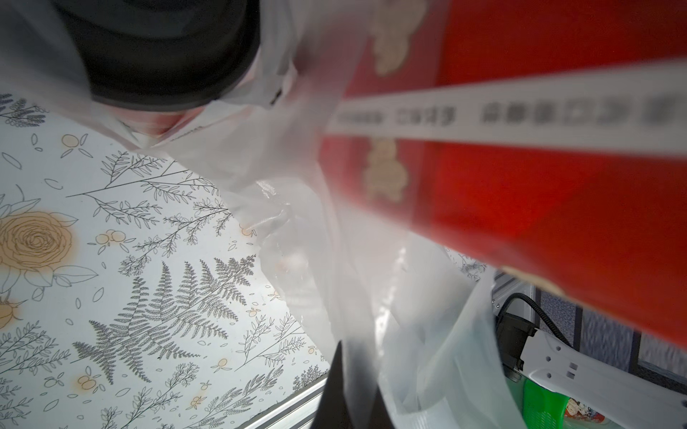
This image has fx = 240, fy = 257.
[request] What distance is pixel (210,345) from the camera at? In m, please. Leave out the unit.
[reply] 0.260
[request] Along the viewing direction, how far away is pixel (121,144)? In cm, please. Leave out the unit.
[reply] 20.5
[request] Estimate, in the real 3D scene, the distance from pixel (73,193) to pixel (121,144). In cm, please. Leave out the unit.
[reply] 5.0
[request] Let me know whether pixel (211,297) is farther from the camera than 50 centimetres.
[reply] No
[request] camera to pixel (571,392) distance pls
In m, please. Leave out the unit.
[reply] 0.286
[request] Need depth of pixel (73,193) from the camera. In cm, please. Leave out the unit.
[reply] 19.4
